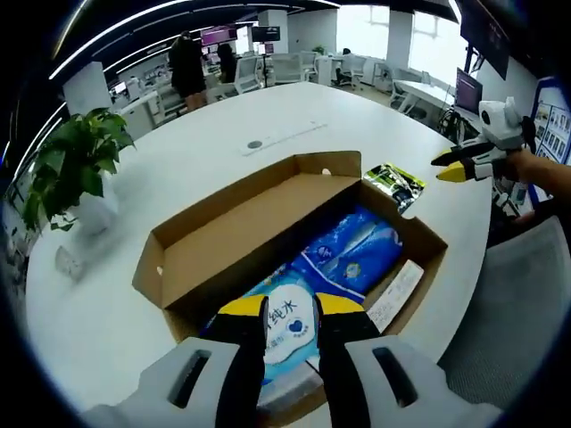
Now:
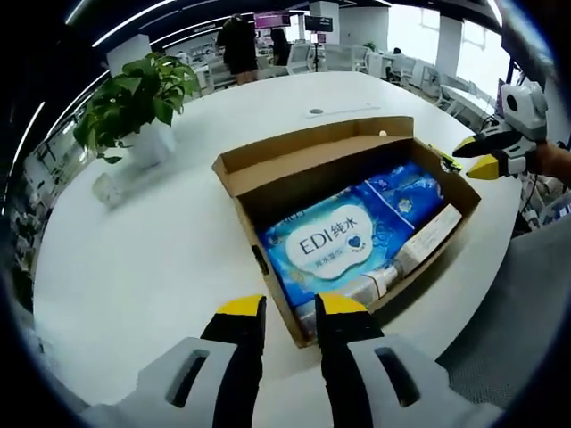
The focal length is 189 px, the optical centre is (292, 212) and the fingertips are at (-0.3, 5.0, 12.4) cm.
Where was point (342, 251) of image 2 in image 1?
[284, 337]
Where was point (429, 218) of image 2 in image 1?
[386, 274]
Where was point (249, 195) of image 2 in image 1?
[178, 301]
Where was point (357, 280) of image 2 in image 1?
[300, 370]
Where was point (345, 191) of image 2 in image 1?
[280, 270]
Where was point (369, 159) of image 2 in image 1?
[309, 221]
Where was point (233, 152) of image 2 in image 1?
[162, 226]
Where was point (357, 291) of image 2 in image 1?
[300, 382]
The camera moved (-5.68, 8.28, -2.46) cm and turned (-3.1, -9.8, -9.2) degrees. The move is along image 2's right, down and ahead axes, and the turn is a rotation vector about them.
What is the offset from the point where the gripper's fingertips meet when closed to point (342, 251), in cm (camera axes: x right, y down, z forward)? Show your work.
Match in image 1: (284, 337)
Lens distortion: too large to triangulate
Estimated depth ≈ 20.7 cm
Right of the camera ≈ 5.7 cm
Down from the camera ≈ 4.4 cm
From the fingertips = (right, down, depth) − fingertips = (5.7, 4.4, 20.7) − (-0.3, 5.0, 12.4) = (6.0, -0.6, 8.3) cm
Between the fingers? no
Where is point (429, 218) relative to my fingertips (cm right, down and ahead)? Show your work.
Match in image 1: (386, 274)
Lens distortion: too large to triangulate
Estimated depth ≈ 22.2 cm
Right of the camera ≈ 20.0 cm
Down from the camera ≈ 0.8 cm
From the fingertips = (right, down, depth) − fingertips = (20.0, 0.8, 22.2) − (-0.3, 5.0, 12.4) = (20.3, -4.2, 9.8) cm
Between the fingers? no
